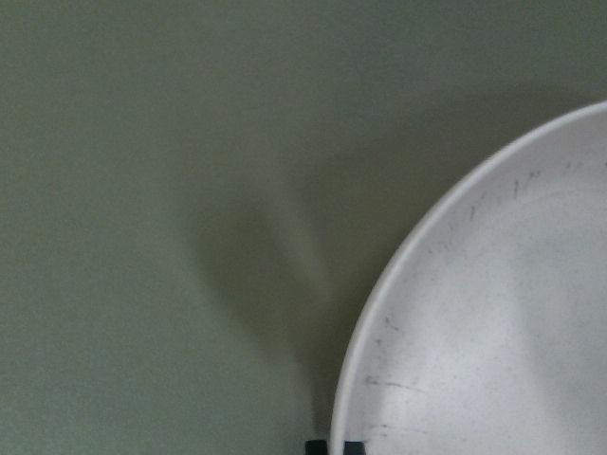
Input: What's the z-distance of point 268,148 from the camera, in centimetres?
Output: about 14.4 centimetres
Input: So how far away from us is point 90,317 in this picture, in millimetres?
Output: about 139 millimetres
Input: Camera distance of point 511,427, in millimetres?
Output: about 171 millimetres
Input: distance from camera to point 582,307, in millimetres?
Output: about 173 millimetres
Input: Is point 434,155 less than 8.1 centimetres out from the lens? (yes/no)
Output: no
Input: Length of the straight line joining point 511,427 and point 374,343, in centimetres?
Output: about 7.2 centimetres
